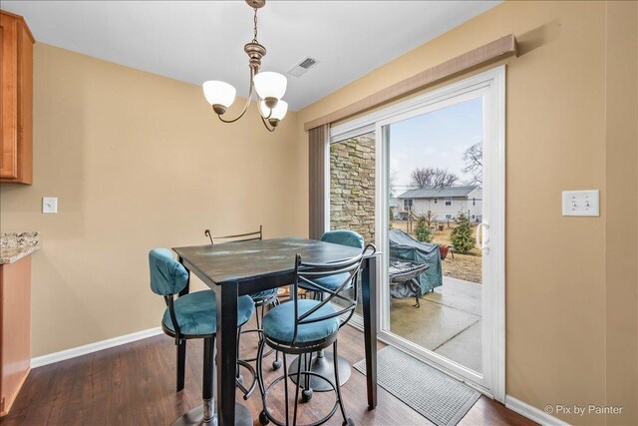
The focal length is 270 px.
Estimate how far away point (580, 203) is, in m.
1.377
